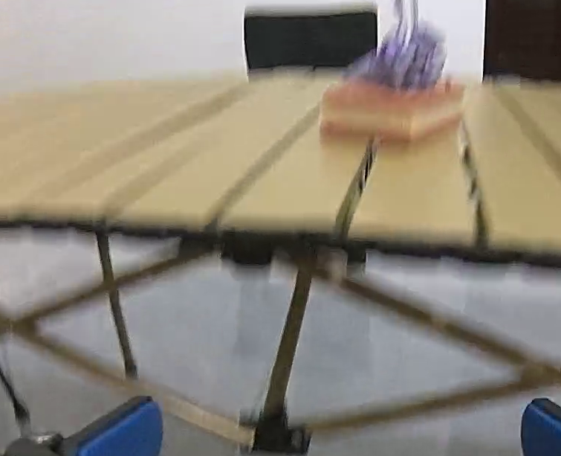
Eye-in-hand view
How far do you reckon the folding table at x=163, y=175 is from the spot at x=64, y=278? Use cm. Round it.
115 centimetres

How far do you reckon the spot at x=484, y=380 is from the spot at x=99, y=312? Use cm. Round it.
82 centimetres

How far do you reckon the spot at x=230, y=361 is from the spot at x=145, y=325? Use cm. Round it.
24 centimetres

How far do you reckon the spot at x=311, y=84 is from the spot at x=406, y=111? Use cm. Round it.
34 centimetres

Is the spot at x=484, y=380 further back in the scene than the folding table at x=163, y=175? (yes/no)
Yes

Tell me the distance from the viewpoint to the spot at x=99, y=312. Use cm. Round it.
118 centimetres

